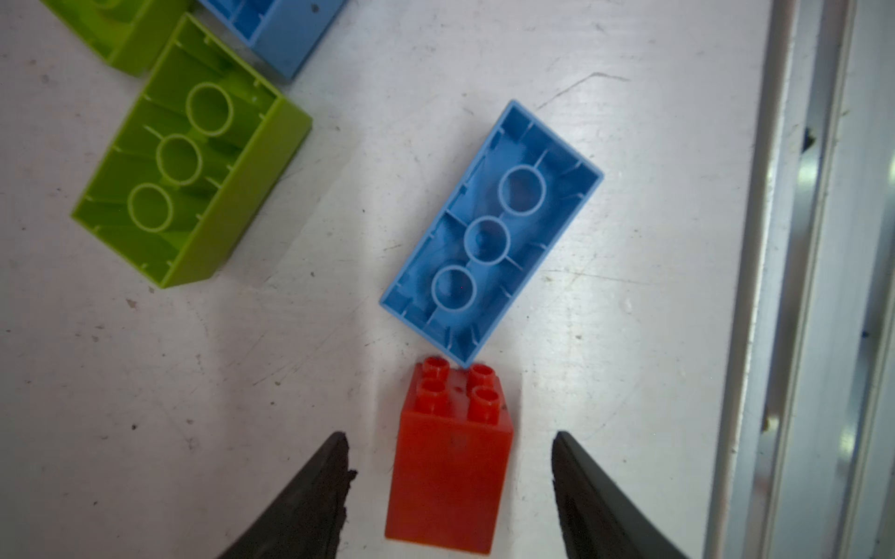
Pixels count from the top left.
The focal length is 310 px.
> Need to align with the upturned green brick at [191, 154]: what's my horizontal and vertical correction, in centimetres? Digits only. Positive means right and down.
[-7.4, -7.6]
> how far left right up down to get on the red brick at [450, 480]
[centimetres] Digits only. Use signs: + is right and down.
[+0.1, +0.1]
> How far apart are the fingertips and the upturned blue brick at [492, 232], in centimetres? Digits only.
6.3
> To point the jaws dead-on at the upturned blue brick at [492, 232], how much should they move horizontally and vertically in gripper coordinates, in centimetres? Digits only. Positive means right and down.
[+1.3, -5.7]
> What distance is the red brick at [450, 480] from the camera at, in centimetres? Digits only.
8.9
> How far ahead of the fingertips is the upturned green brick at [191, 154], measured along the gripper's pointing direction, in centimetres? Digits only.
3.6
